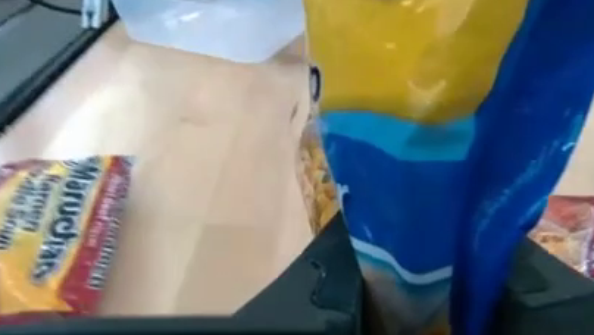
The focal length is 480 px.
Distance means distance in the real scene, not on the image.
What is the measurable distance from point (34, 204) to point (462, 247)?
0.868 feet

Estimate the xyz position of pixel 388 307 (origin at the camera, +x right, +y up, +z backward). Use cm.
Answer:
(1.3, -2.0, -6.9)

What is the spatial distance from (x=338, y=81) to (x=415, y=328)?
0.037 metres

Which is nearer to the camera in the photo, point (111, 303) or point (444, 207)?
point (444, 207)

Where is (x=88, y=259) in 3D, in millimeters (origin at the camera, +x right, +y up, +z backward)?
(-103, -46, -255)

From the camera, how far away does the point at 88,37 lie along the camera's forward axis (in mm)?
534

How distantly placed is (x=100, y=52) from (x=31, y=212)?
28.1 centimetres

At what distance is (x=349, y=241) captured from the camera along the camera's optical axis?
0.080 meters

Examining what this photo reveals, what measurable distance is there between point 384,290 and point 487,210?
19 mm

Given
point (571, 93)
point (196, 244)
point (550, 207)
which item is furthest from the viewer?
point (196, 244)

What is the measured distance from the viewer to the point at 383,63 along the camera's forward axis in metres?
0.059

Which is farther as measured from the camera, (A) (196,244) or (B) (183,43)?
(B) (183,43)

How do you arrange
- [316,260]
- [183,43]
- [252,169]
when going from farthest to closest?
[183,43], [252,169], [316,260]

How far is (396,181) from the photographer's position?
6.0 centimetres

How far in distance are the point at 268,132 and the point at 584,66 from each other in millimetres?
319

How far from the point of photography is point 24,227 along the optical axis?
26.3 centimetres

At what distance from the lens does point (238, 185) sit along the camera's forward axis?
322 millimetres

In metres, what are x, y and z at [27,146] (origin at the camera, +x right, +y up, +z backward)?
(-0.201, 0.017, -0.382)

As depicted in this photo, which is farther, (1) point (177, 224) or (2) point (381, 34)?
(1) point (177, 224)

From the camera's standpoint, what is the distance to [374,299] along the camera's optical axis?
0.070 metres

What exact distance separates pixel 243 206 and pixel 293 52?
0.215m

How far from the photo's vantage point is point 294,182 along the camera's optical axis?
1.044ft

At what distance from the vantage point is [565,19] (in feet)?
0.159
